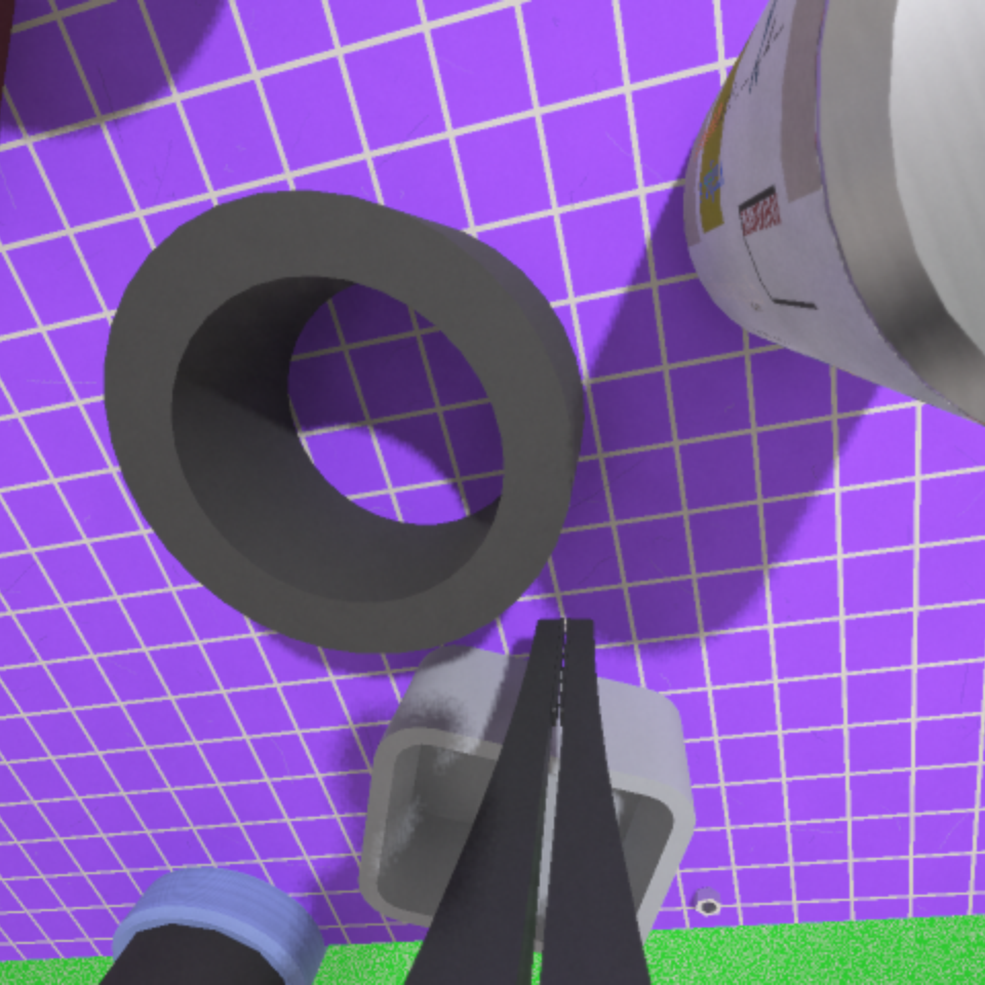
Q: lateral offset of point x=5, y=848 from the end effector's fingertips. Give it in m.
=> 0.263 metres to the left
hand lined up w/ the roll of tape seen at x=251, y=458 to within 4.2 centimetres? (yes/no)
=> no
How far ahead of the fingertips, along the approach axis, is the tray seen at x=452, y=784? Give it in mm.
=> ~22 millimetres
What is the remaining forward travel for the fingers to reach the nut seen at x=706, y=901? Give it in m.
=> ~0.016 metres
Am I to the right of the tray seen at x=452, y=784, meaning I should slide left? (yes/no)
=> yes
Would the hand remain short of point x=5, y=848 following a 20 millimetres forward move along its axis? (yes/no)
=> yes
